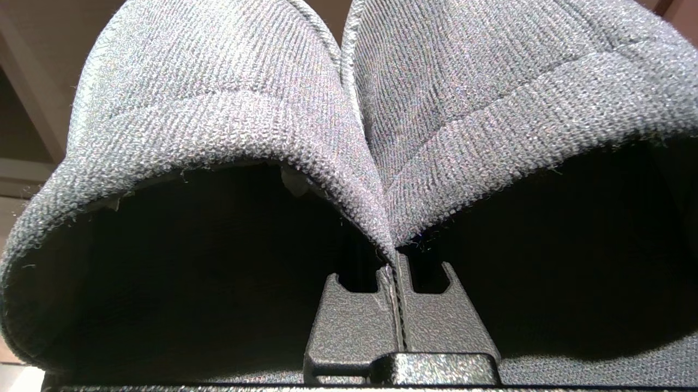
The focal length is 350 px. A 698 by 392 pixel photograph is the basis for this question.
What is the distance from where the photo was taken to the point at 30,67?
0.721 meters

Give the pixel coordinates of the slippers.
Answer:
(349, 108)

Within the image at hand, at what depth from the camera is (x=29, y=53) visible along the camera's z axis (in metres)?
0.717
